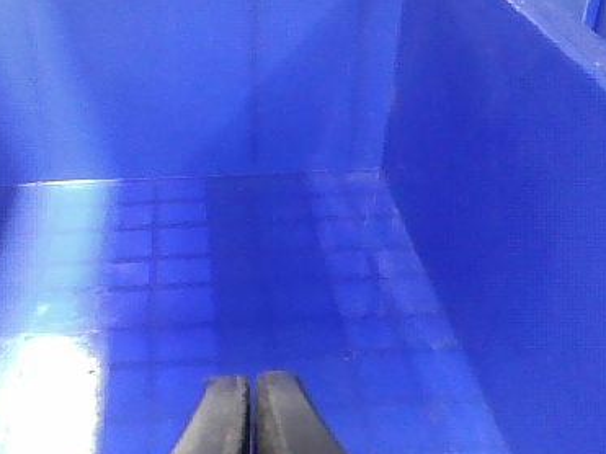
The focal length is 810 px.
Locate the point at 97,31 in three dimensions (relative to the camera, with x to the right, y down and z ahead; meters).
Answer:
(-0.123, -0.117, 0.480)

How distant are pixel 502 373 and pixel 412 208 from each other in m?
0.148

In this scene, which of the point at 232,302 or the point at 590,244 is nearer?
the point at 590,244

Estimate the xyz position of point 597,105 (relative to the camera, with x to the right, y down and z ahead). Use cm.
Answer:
(9.4, -3.9, 26.9)

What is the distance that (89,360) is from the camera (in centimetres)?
38.9

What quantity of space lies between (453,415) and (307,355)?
0.243ft

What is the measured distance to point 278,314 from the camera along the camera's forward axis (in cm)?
42.2

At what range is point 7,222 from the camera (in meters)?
0.488

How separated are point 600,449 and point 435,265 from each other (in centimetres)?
17.5

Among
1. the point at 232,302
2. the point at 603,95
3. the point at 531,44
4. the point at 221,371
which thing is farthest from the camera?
the point at 232,302

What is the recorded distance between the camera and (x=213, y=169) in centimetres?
53.8

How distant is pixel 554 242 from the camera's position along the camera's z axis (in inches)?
11.80

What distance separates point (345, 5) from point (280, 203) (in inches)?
4.97

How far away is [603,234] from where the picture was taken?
268mm

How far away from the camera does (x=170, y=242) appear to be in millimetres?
476

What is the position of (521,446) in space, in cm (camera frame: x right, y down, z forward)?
(8.7, 8.8, 33.4)

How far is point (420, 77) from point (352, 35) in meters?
0.063

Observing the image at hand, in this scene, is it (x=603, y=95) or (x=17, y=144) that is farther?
(x=17, y=144)

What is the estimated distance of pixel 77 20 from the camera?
474 millimetres

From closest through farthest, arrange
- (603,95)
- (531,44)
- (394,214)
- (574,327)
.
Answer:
1. (603,95)
2. (574,327)
3. (531,44)
4. (394,214)

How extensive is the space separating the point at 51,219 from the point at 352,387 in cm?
22.6

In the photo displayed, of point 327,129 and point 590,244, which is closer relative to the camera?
point 590,244

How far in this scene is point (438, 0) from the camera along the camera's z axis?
1.404 feet
